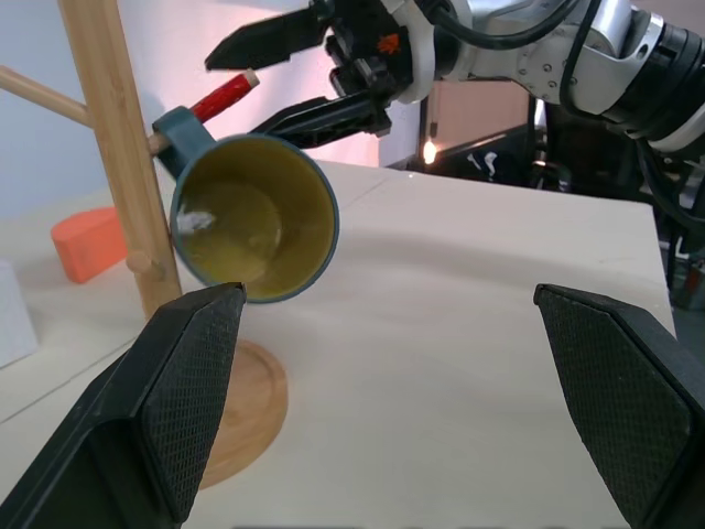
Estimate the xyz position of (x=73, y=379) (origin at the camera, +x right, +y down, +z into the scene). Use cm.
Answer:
(-20.4, 8.3, 31.3)

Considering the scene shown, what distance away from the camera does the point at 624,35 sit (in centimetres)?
24.3

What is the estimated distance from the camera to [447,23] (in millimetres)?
224

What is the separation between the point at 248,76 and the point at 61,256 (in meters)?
0.335

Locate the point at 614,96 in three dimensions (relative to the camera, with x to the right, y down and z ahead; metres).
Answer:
(0.155, -0.101, 0.254)

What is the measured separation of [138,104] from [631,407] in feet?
0.704

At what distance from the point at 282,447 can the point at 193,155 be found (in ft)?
0.567

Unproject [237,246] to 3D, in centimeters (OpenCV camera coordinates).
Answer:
(-6.6, -1.1, 24.8)

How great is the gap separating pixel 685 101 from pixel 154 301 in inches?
12.52

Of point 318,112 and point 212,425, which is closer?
point 212,425

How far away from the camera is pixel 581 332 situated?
0.082 meters

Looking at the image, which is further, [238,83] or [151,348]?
[238,83]

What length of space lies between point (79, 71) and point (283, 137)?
0.097 meters

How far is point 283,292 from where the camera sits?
0.748ft

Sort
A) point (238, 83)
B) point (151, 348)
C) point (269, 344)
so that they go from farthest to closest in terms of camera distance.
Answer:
point (269, 344) > point (238, 83) > point (151, 348)

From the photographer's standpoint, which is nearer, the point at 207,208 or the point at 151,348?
the point at 151,348

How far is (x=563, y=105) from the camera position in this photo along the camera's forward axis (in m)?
0.268

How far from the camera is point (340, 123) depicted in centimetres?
24.5

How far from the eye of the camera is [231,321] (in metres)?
0.092

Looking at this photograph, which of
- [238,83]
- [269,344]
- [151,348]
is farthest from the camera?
[269,344]

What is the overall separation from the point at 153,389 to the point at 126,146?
174 millimetres

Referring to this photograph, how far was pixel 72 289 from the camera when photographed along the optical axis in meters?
0.418

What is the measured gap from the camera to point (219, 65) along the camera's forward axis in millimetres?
255
